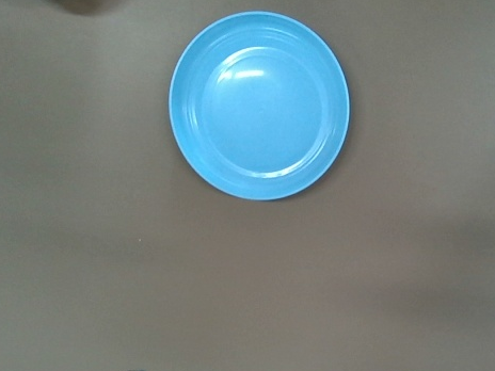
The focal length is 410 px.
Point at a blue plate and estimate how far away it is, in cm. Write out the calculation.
Location: (260, 105)
Edge pixels: (192, 39), (325, 172)
Apparent size = √((325 − 192)² + (172 − 39)²) = 188 px
Real size ≈ 20.3 cm
Distance from the camera = focal length × real size / apparent size = 410 × 20.3 / 188 = 44.3 cm
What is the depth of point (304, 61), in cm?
45.1
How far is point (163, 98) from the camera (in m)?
0.479
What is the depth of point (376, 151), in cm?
48.0
